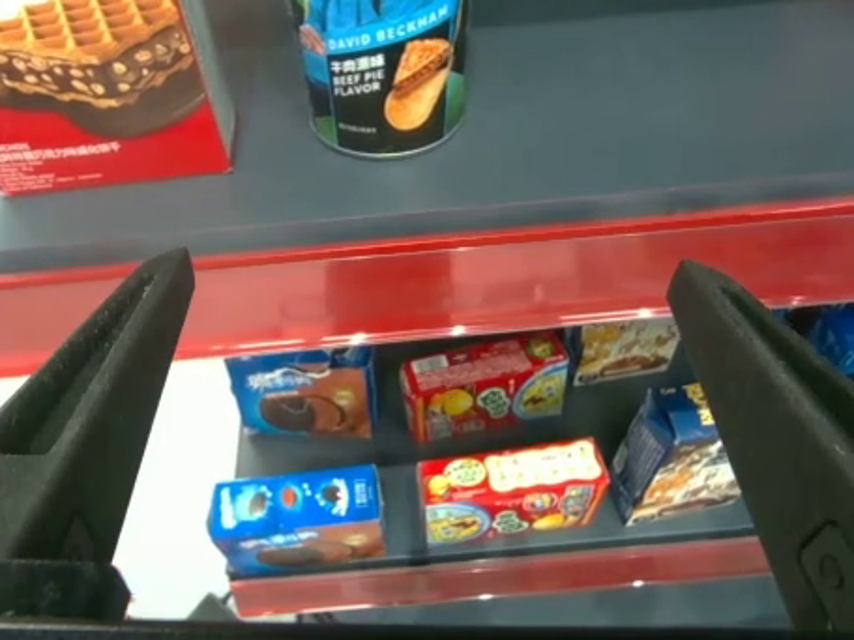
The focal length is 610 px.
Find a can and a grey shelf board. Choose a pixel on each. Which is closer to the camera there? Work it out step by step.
Can: at (379, 15), depth ≈ 19.9 cm
Grey shelf board: at (654, 109), depth ≈ 25.3 cm
Depths: 19.9 < 25.3
Closer: can
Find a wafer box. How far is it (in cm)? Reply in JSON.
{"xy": [58, 53], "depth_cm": 19.6}
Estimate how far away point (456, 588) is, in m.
0.547
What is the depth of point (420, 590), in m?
0.548
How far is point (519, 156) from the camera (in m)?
0.238
